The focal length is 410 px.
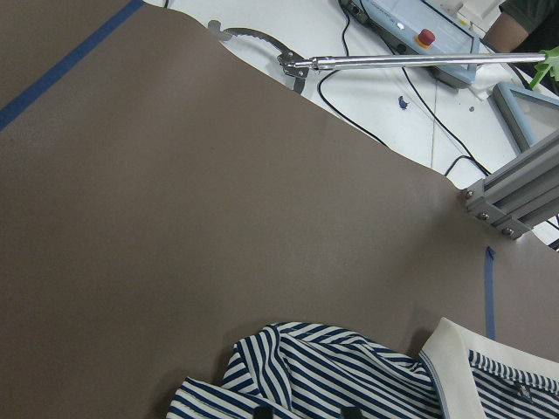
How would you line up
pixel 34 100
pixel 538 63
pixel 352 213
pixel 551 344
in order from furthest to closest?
1. pixel 538 63
2. pixel 551 344
3. pixel 352 213
4. pixel 34 100

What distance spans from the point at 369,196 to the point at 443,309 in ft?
0.37

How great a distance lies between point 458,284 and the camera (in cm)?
35.8

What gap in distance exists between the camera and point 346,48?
0.69 meters

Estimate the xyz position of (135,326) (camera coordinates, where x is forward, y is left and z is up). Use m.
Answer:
(0.229, 0.081, -0.064)

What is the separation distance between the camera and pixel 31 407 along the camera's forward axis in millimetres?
191

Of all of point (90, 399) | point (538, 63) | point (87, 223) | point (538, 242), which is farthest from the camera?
point (538, 63)

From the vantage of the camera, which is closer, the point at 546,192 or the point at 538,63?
the point at 546,192

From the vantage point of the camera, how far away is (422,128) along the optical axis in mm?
664

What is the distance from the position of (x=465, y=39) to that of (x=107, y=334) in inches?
35.08

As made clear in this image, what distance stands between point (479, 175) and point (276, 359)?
0.55 metres

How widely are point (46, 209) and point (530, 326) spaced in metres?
0.41

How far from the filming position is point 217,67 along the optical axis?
36.5cm

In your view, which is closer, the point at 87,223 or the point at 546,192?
the point at 87,223

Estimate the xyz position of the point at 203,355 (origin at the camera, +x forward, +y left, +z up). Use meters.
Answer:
(0.237, 0.045, -0.084)

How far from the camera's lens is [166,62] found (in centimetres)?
34.0

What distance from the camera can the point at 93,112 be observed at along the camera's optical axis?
286mm

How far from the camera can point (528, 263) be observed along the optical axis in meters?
0.42

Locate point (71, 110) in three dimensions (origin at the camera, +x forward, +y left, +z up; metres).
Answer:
(0.279, 0.144, 0.070)

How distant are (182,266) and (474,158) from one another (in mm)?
592

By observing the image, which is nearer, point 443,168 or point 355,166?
point 355,166

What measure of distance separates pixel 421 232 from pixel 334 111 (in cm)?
27.4

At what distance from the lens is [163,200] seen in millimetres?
276
